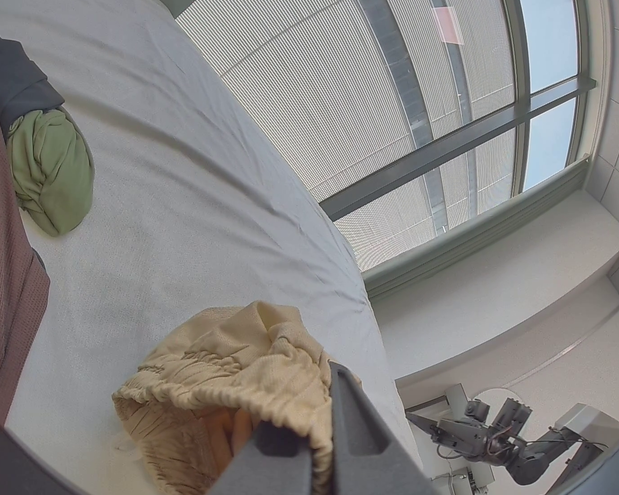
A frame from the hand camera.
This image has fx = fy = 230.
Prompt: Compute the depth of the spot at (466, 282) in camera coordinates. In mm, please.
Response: 1848

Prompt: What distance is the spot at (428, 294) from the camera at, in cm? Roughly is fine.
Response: 198

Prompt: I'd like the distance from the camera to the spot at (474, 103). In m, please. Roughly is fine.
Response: 1.16

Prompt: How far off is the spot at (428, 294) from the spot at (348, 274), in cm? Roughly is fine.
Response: 123

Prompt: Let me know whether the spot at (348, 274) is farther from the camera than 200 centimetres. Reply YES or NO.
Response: NO

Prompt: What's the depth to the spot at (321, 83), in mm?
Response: 1018

